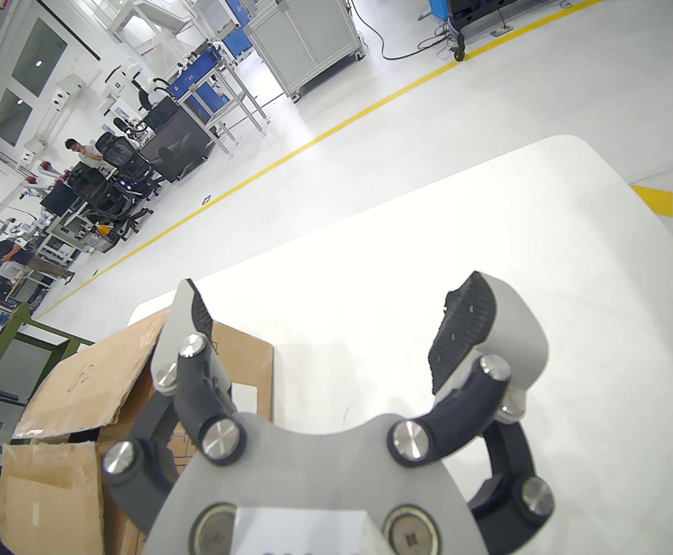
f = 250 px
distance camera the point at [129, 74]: Approximately 12.1 ft.
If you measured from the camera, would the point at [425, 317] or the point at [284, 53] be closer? The point at [425, 317].
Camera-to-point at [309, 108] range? Approximately 8.2 ft.
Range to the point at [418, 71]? Approximately 5.7 ft.
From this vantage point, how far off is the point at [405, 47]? Approximately 6.8 ft.
